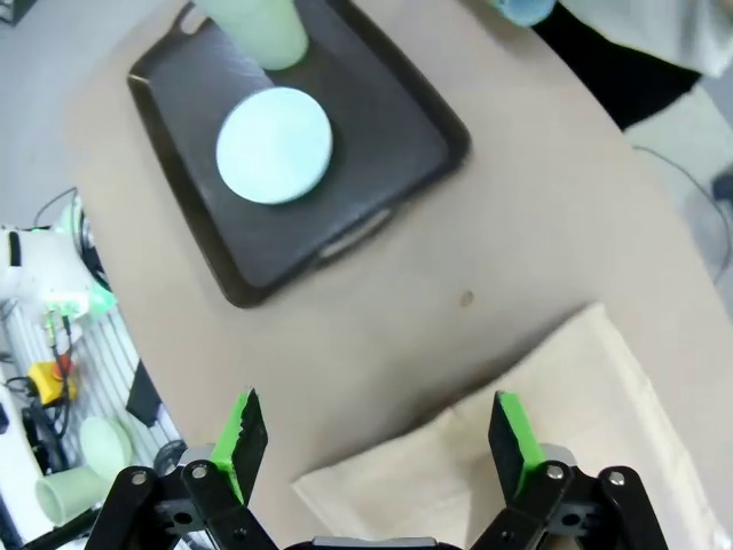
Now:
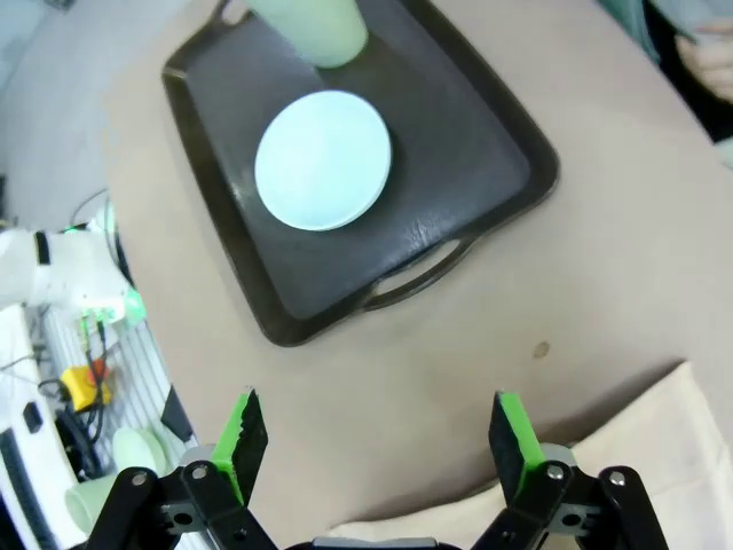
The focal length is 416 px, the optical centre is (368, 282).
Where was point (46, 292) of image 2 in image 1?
[16, 288]
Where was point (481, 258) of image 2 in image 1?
[409, 223]
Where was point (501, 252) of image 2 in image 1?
[425, 217]
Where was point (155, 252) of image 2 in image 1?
[122, 239]
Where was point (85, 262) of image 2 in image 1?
[52, 258]
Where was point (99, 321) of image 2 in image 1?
[64, 316]
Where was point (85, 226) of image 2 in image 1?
[48, 228]
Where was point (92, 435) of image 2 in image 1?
[58, 431]
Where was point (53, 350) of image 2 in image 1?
[19, 347]
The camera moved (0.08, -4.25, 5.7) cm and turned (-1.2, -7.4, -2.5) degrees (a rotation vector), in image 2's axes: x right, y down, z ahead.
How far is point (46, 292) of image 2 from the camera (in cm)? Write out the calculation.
Same point in image 1: (16, 288)
Lens distortion: too large to triangulate
Estimated depth ≈ 48.7 cm
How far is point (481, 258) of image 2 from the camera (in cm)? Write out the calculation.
Same point in image 1: (409, 223)
Lens distortion: small
Without the rotation = (409, 223) rotated by (1.2, 7.4, 2.5) degrees = (467, 216)
Parallax in y = 216 − 258 = -42 px
Pixels from centre = 216 − 282 = -66 px
Depth = (focal length × move down − pixels from centre × move ahead) / parallax = (416 × (-4.25) − (-66) × 5.7) / (-42) = (-1768 − (-376.2)) / (-42) = -1391.8 / (-42) = 33.1 cm
